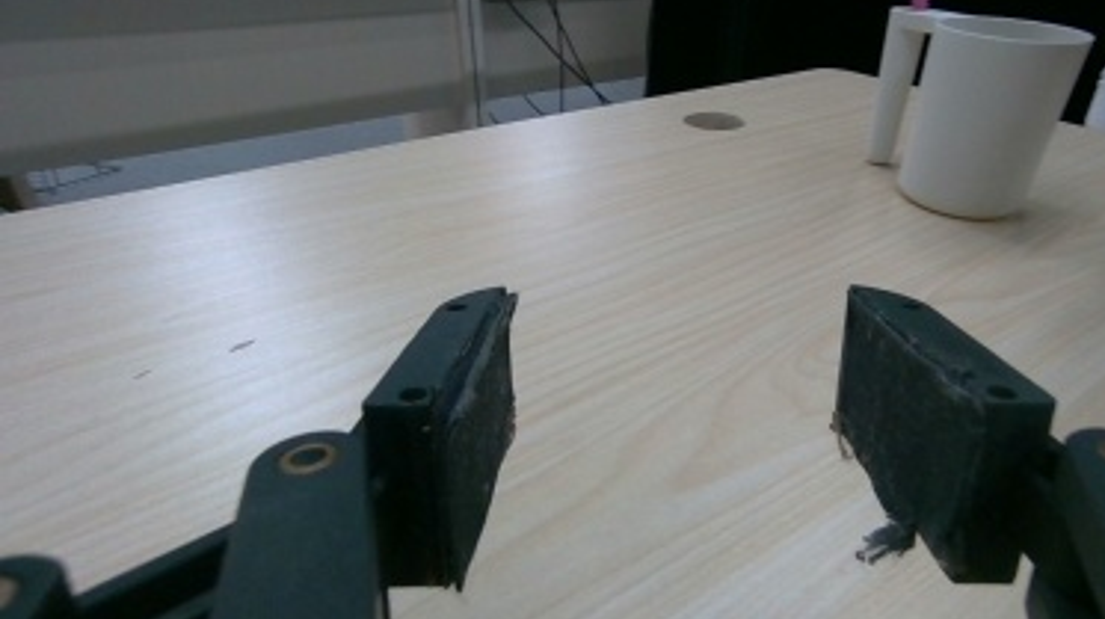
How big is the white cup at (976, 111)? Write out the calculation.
Actual size ≈ 11.4 cm
Endpoints: (959, 213), (992, 18)
Size in pixels = √((992 − 959)² + (213 − 18)²) = 198 px
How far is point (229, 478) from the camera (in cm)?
19.0
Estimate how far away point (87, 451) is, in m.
0.20
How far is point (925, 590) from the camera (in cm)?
16.7
